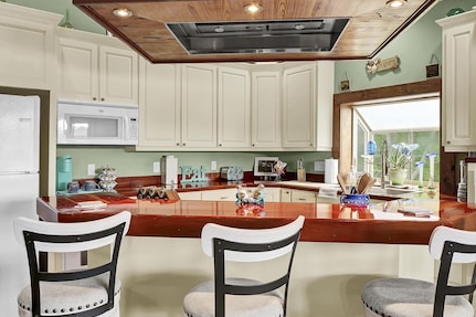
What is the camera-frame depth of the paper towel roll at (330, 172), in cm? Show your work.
Edges: (331, 158), (331, 184)
True span parallel to the image plane ≈ 32.0 cm
Apparent span = 184 − 158 = 26 px
Focal length ≈ 360 px
Distance = focal length × true span / apparent span = 360 × 32.0 / 26 = 443.1 cm
